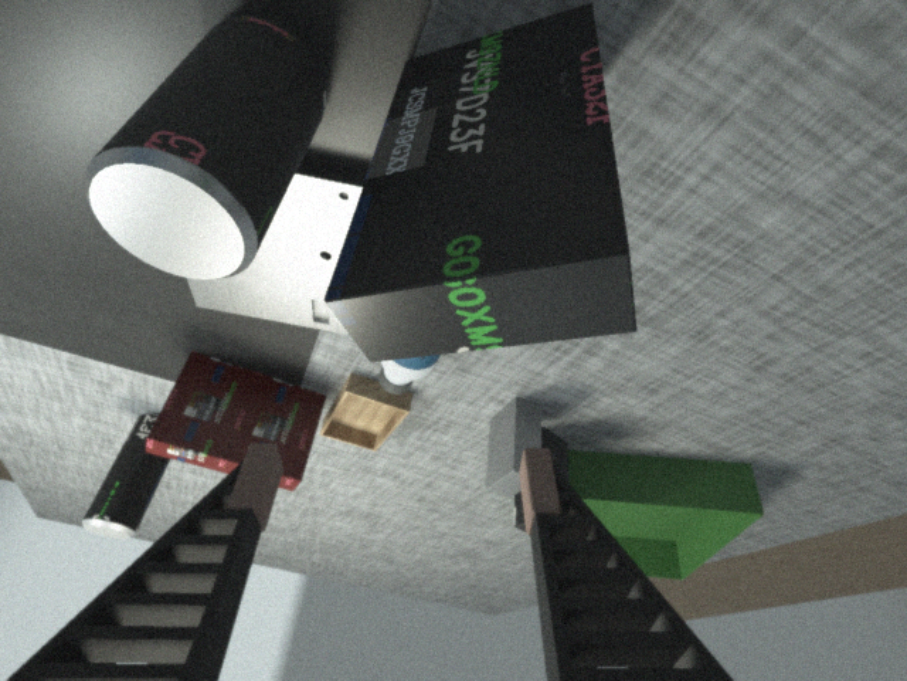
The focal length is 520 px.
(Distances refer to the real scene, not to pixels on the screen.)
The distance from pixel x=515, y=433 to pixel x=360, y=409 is 17.3 cm.
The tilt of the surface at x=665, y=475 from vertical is 0°.
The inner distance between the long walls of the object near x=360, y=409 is 6.0 cm.
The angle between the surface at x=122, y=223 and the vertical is 90°.
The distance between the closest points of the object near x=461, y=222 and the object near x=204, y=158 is 4.5 cm.
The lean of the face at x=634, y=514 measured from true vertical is 90°.
